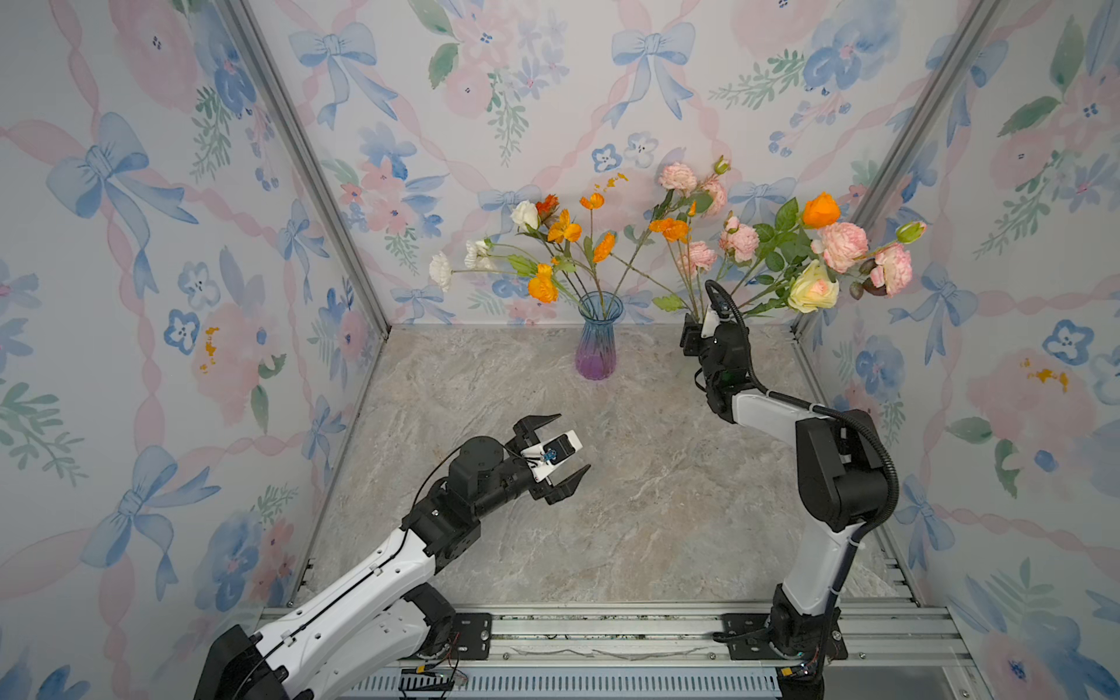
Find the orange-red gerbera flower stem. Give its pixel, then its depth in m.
(546, 210), 0.883 m
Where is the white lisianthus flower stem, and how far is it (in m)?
(482, 254), 0.813 m
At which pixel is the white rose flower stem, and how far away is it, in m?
(525, 214), 0.838 m
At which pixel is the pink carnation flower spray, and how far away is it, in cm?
(711, 199), 91.0 cm
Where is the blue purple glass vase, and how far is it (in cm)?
(595, 360), 108.3 cm
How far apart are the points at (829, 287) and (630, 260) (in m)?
0.414
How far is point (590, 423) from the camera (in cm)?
104.3
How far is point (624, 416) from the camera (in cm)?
105.3
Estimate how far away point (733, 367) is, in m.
0.764
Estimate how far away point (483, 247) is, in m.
0.722
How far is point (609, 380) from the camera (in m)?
1.120
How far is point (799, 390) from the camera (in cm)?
109.7
